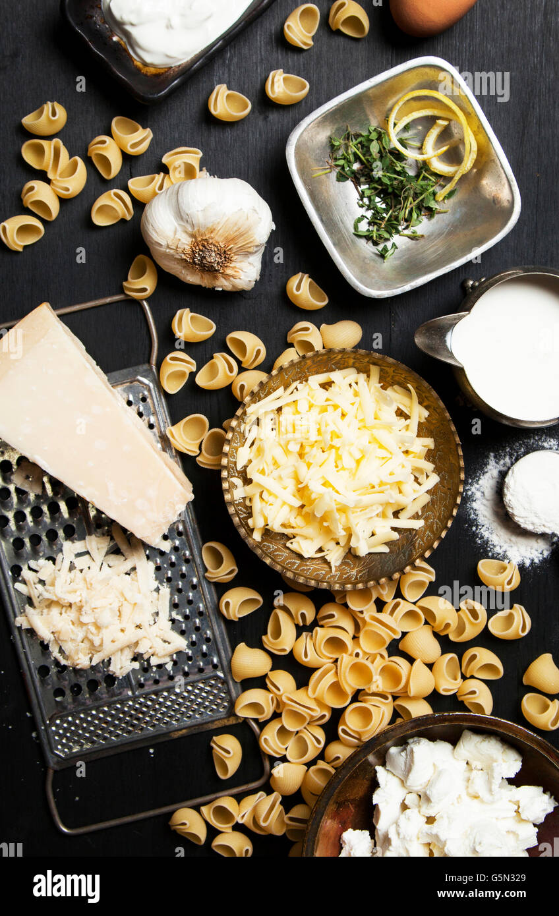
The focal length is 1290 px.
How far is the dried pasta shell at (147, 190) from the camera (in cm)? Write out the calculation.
Edge pixels: (135, 198), (168, 174)
Actual size: about 1.9 cm
Apparent size = sqrt((168 - 135)^2 + (198 - 174)^2) = 41 px
Distance from the camera = focal length * actual size / apparent size = 1290 * 1.9 / 41 = 59.8 cm
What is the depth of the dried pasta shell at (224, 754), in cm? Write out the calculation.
Edge pixels: (226, 734), (226, 779)
Actual size: about 2.2 cm
Apparent size = 779 - 734 = 45 px
Distance from the camera = focal length * actual size / apparent size = 1290 * 2.2 / 45 = 63.1 cm
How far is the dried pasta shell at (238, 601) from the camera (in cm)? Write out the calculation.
Edge pixels: (221, 613), (259, 593)
Actual size: about 2.0 cm
Apparent size = sqrt((259 - 221)^2 + (613 - 593)^2) = 43 px
Distance from the camera = focal length * actual size / apparent size = 1290 * 2.0 / 43 = 60.0 cm
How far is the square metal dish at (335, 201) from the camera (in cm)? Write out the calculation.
Edge pixels: (351, 88), (450, 271)
Actual size: about 9.9 cm
Apparent size = sqrt((450 - 351)^2 + (271 - 88)^2) = 208 px
Distance from the camera = focal length * actual size / apparent size = 1290 * 9.9 / 208 = 61.4 cm
